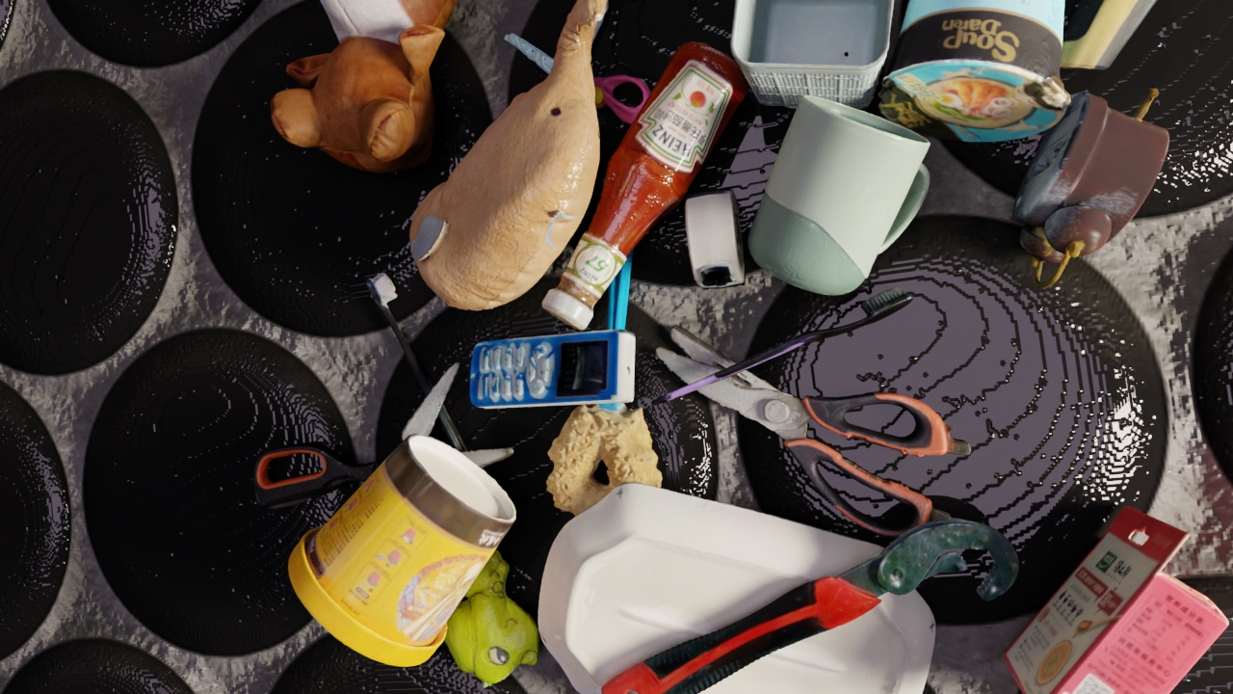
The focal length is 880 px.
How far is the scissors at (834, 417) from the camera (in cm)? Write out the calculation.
Opposite edges: (661, 347), (959, 455)
Actual span parallel to the image plane ≈ 21.6 cm
Apparent span = √((959 - 661)² + (455 - 347)²) = 317 px
Depth = focal length × actual span / apparent span = 880 × 21.6 / 317 = 60.0 cm
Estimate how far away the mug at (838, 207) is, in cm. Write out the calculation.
Opposite edges: (874, 114), (807, 290)
Actual span parallel to the image plane ≈ 12.1 cm
Apparent span = √((874 - 807)² + (290 - 114)²) = 188 px
Depth = focal length × actual span / apparent span = 880 × 12.1 / 188 = 56.6 cm
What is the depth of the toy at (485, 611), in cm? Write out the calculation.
Opposite edges: (487, 562), (535, 664)
Actual span parallel to the image plane ≈ 8.4 cm
Apparent span = √((535 - 487)² + (664 - 562)²) = 113 px
Depth = focal length × actual span / apparent span = 880 × 8.4 / 113 = 65.4 cm
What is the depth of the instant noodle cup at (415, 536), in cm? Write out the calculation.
Opposite edges: (473, 463), (334, 637)
Actual span parallel to the image plane ≈ 15.2 cm
Apparent span = √((473 - 334)² + (637 - 463)²) = 223 px
Depth = focal length × actual span / apparent span = 880 × 15.2 / 223 = 60.0 cm
